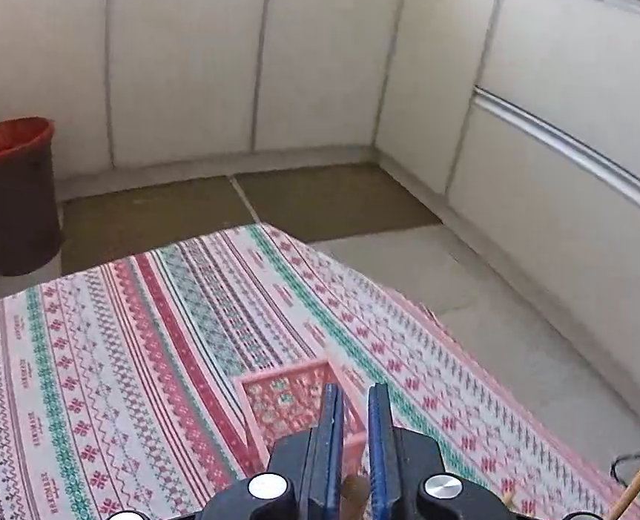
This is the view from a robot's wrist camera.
depth at the patterned tablecloth at pixel (100, 409): 0.38 m
depth reading for the red-rimmed bin at pixel (4, 194): 0.77 m
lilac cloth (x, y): no lilac cloth in view
